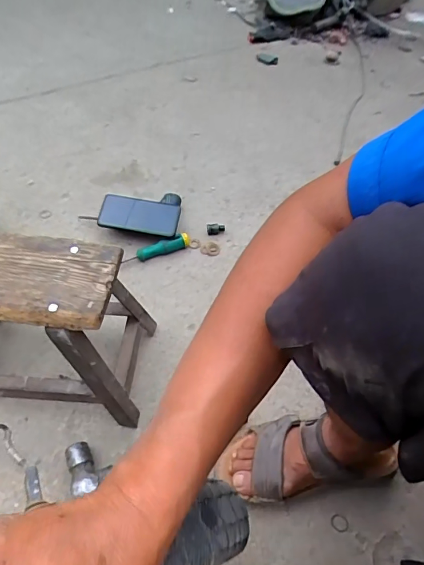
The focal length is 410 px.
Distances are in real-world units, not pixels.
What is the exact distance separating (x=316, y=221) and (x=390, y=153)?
6.4 centimetres

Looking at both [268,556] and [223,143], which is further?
[223,143]

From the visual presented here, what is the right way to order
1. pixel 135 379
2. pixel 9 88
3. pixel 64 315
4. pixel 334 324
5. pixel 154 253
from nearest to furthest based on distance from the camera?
pixel 334 324, pixel 64 315, pixel 135 379, pixel 154 253, pixel 9 88

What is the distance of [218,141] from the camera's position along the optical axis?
3.015ft

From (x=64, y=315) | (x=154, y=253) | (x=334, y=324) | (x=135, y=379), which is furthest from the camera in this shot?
(x=154, y=253)

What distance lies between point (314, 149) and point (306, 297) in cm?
78.6

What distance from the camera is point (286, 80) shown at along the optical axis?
3.049 ft

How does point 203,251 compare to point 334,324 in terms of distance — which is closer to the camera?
point 334,324

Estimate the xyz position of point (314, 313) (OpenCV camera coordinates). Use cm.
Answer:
(5.4, 1.6, 22.0)

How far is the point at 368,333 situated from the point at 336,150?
84.0cm

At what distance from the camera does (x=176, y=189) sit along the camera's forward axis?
2.830 ft

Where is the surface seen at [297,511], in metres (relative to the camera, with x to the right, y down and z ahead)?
(0.117, 0.314, 0.567)

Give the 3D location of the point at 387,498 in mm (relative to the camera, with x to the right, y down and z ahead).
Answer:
(245, 302, 578)

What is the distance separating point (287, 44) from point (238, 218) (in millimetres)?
384

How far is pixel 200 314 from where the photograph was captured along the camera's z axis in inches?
29.15

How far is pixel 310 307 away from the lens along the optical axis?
223 mm

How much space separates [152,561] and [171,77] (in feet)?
2.970

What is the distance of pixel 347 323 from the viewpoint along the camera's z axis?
7.83 inches

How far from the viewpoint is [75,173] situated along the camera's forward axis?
2.800 feet

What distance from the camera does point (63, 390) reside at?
57.1 cm

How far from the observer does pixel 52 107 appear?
87.1 cm

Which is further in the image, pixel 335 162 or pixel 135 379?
pixel 335 162

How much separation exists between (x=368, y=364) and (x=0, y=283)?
0.414 meters
